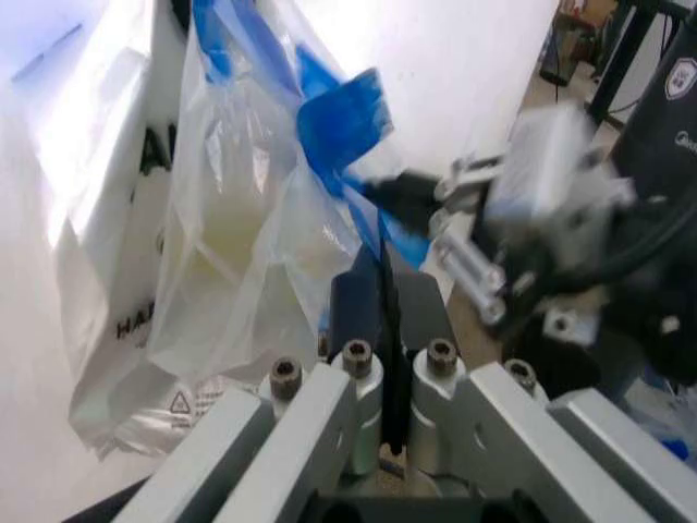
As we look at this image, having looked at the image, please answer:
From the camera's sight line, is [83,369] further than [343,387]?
Yes

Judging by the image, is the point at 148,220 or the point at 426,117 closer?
the point at 148,220

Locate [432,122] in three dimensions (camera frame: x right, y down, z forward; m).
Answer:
(0.115, -0.143, 0.478)

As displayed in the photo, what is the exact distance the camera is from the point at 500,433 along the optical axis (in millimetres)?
69

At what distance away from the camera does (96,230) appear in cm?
22.4

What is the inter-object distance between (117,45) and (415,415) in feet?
0.816

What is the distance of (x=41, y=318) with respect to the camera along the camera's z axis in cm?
31.4

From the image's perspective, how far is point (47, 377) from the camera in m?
0.343

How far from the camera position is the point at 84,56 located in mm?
220

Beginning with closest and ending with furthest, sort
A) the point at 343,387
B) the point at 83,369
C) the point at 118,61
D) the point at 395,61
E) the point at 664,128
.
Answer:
1. the point at 343,387
2. the point at 118,61
3. the point at 83,369
4. the point at 395,61
5. the point at 664,128

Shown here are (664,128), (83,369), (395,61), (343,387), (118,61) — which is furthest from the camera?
(664,128)

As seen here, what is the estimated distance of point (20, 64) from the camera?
23.2cm

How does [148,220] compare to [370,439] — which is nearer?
[370,439]

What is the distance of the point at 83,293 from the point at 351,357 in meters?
0.262

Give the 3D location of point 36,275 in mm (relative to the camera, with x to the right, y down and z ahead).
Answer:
(-264, 7, 296)

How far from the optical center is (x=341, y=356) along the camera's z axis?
90 mm

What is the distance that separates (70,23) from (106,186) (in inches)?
3.64

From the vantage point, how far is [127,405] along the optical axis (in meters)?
0.366

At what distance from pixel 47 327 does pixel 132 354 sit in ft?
0.238

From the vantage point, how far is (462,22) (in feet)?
1.392

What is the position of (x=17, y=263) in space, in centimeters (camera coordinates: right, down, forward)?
(-26.8, -0.1, 28.4)

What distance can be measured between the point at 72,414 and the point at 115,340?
2.44 inches

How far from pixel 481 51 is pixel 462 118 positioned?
69 millimetres
